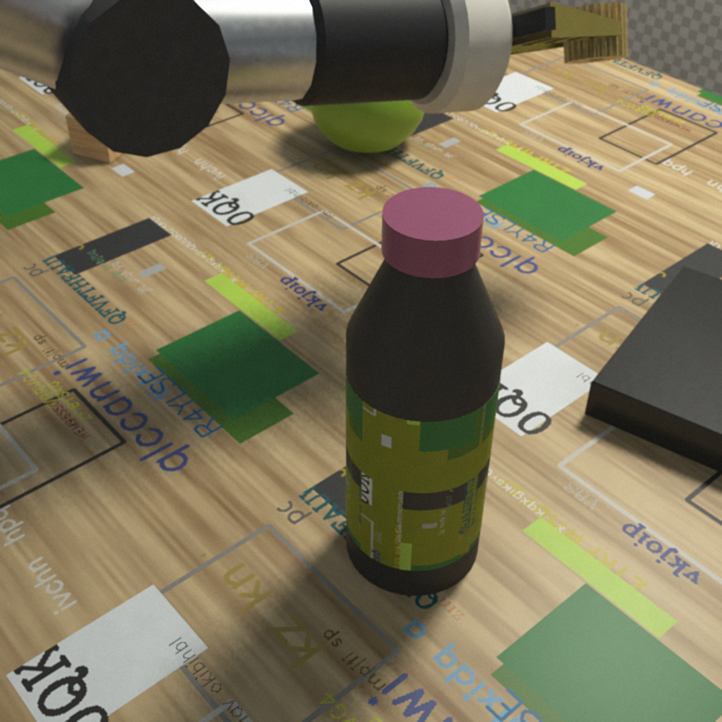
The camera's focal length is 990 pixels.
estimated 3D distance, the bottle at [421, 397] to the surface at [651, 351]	18.3 cm
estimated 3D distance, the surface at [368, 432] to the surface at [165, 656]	11.0 cm
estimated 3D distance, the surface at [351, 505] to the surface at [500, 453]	9.2 cm
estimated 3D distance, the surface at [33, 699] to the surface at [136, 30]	22.8 cm
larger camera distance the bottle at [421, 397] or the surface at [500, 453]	the surface at [500, 453]
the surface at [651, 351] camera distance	44.8 cm
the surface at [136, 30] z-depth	33.3 cm
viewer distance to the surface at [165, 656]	34.8 cm
